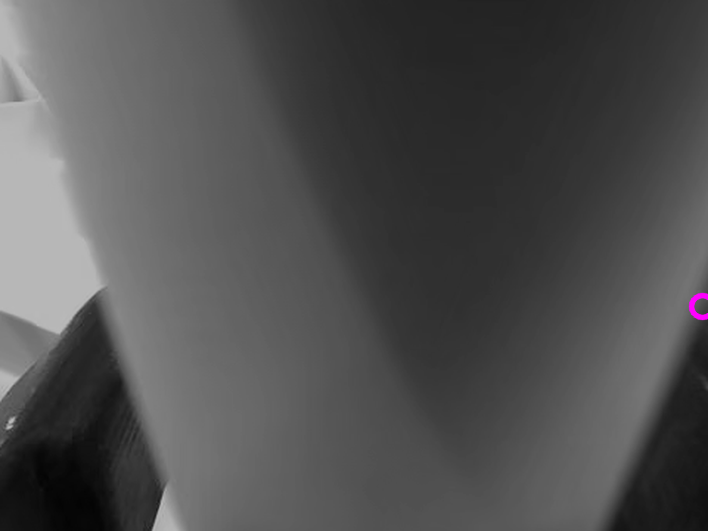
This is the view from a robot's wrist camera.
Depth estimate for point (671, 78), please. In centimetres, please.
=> 4.9 cm.
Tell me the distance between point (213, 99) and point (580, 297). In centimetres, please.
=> Around 3.9 cm.
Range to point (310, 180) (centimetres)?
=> Looks like 5.4 cm.
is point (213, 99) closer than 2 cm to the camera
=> No
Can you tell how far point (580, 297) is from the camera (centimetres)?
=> 5.9 cm from the camera.
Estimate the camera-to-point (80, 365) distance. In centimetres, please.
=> The camera is 6.4 cm from point (80, 365).
